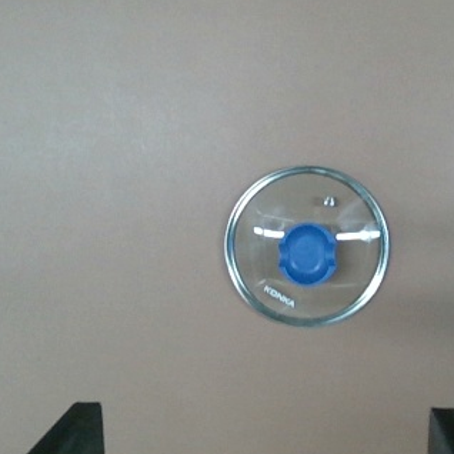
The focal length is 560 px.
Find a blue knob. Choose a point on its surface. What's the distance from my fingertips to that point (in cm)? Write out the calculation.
Where the fingertips would meet: pixel (266, 439), depth ≈ 16.4 cm
Blue knob: pixel (307, 244), depth ≈ 53.1 cm
Forward = object depth - fingertip depth = 53.1 - 16.4 = 36.7 cm
Right of the fingertips ≈ 1.6 cm
Down from the fingertips ≈ -4.8 cm
Distance = √(forward² + right² + down²) = √(36.7² + 1.6² + (-4.8)²) = 37.0 cm
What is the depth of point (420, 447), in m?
0.614
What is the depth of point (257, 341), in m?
0.601
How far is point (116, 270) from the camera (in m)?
0.592
